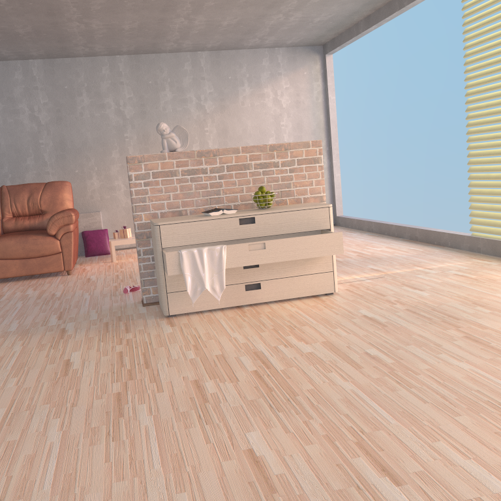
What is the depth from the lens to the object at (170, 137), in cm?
409.8
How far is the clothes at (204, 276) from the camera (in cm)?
349.9
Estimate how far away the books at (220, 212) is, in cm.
384.9
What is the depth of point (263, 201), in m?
3.917
